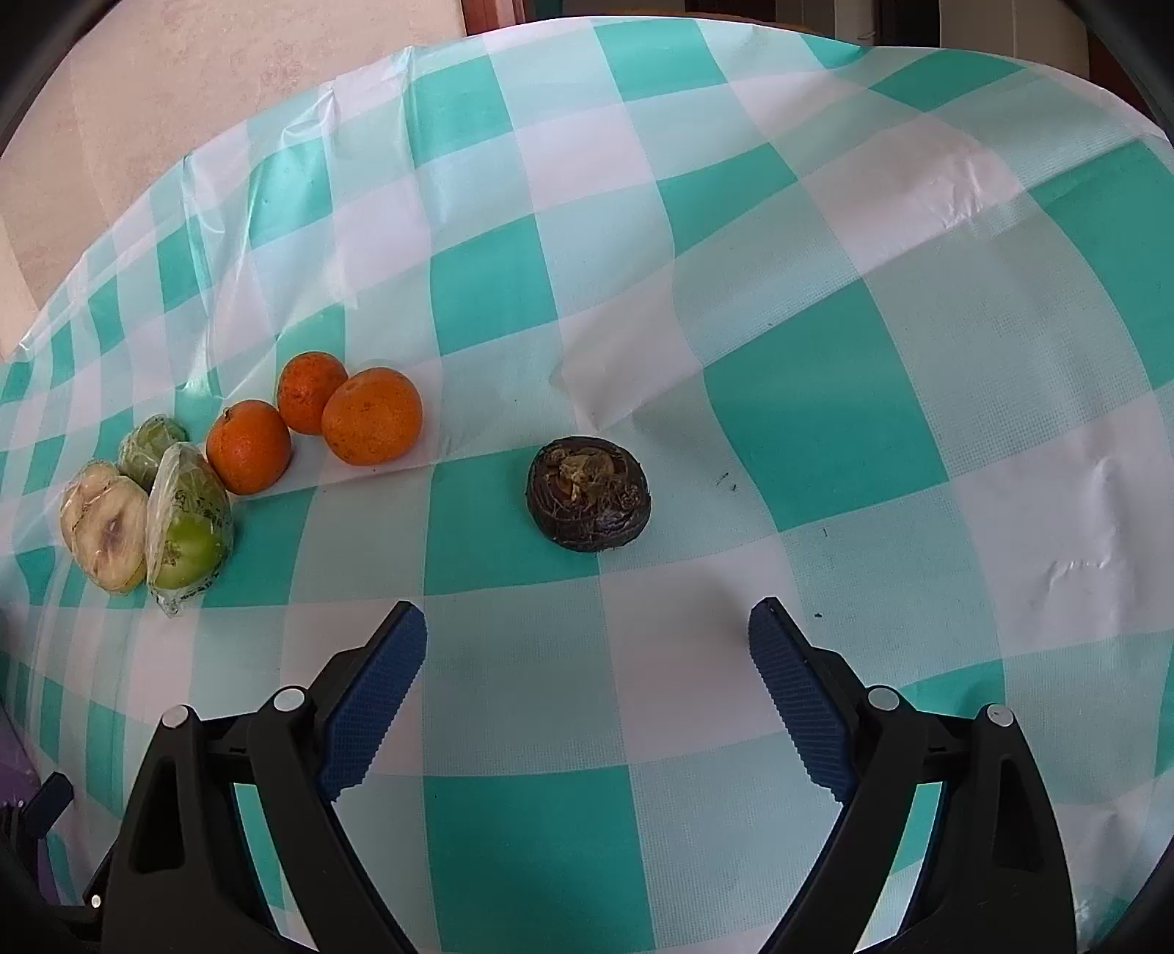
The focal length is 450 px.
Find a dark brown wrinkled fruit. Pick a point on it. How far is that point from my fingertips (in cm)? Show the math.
Where the fingertips would meet: at (594, 612), depth ≈ 12.9 cm
Dark brown wrinkled fruit: at (589, 494), depth ≈ 13.0 cm
Forward = object depth - fingertip depth = 13.0 - 12.9 = 0.1 cm
Right of the fingertips ≈ -0.1 cm
Down from the fingertips ≈ -3.5 cm
Distance = √(forward² + right² + down²) = √(0.1² + (-0.1)² + (-3.5)²) = 3.5 cm
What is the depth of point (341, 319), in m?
0.21
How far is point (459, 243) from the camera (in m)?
0.19
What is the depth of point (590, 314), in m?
0.18
